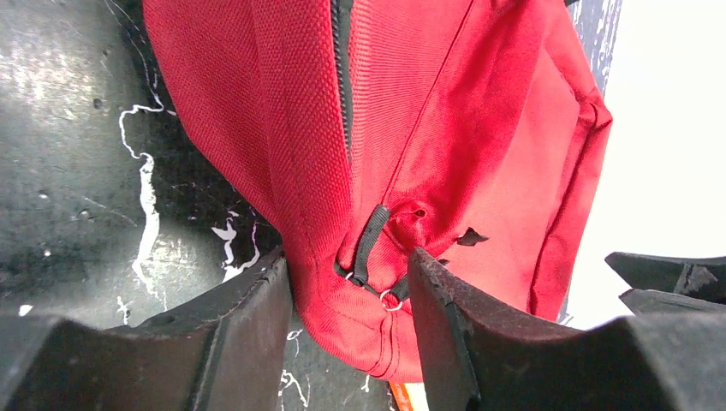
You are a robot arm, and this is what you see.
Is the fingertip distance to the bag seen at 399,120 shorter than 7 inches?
yes
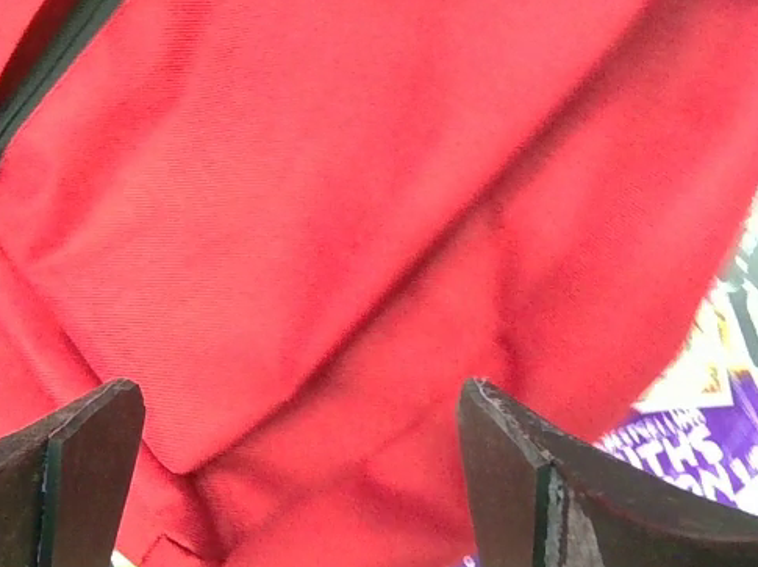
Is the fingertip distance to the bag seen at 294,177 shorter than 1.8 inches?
no
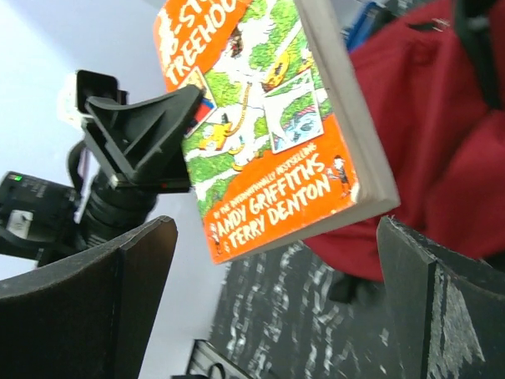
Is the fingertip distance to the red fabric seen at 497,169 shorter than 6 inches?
no
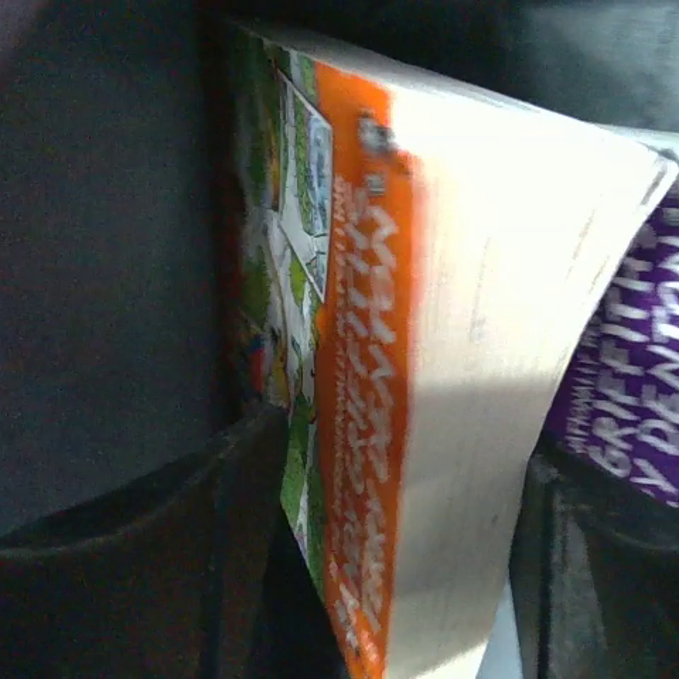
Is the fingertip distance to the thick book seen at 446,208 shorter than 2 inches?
no
